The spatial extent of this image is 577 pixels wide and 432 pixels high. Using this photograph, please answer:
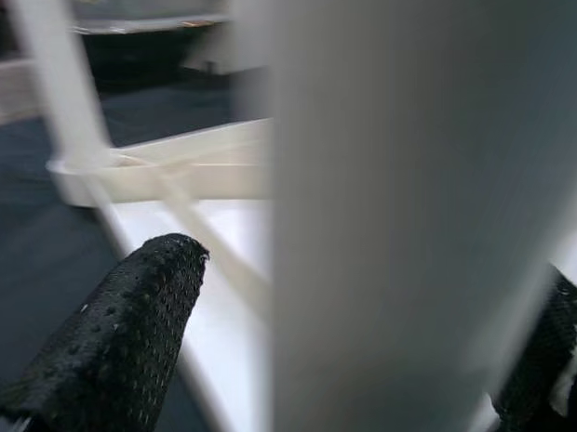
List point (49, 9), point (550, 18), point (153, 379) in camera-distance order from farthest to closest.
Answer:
point (49, 9) > point (153, 379) > point (550, 18)

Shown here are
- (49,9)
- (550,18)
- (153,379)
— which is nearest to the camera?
(550,18)

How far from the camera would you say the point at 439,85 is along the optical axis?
46mm

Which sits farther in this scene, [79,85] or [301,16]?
[79,85]

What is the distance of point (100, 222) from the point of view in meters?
0.302

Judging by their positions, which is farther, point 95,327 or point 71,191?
point 71,191

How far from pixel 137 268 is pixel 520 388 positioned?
77 millimetres

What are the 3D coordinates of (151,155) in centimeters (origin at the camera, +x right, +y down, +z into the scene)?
(-12.4, -5.5, 34.2)

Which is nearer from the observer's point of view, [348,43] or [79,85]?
[348,43]

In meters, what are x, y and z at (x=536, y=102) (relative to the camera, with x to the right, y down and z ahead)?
(0.030, -0.014, 0.046)

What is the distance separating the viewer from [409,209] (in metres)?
0.052

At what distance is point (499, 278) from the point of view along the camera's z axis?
62 mm

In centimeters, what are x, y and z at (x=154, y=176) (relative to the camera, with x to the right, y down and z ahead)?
(-11.3, -3.4, 32.2)

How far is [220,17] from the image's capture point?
2.828 ft

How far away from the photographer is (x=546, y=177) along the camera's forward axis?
0.162ft

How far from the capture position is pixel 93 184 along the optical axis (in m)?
0.307

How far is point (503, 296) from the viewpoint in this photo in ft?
0.207

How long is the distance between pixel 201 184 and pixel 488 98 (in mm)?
301

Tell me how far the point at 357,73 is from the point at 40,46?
308mm

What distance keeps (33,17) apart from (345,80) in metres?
0.305

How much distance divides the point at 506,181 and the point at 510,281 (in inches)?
0.82

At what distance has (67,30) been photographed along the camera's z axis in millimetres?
278
